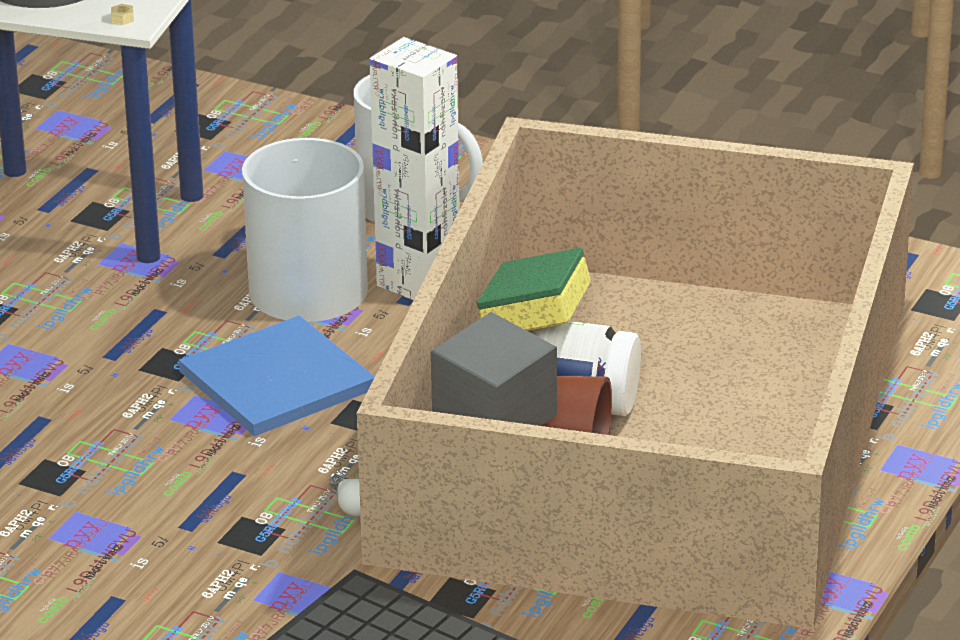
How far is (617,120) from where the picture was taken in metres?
4.274

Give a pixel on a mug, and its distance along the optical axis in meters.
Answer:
(305, 229), 2.453 meters

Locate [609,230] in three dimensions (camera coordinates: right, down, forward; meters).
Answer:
(0.096, -0.066, 2.520)

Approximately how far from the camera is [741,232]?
2492mm

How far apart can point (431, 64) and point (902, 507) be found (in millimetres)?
462

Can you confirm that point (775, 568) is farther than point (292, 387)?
No

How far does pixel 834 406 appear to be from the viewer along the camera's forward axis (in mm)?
2179

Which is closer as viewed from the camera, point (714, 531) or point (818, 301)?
point (714, 531)

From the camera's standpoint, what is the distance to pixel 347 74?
451.9 cm

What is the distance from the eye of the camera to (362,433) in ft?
7.172

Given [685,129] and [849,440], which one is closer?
[849,440]

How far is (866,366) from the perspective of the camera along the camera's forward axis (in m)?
2.296

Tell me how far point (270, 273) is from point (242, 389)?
0.116 m

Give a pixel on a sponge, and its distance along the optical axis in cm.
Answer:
[537, 289], 231.8 cm

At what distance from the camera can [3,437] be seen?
2.373 m

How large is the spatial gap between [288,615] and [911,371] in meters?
0.514

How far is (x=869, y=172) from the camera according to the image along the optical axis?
243.9 cm

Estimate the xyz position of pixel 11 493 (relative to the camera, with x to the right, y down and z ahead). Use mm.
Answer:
(-318, 118, 2315)

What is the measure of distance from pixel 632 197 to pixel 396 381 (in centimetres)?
35.1
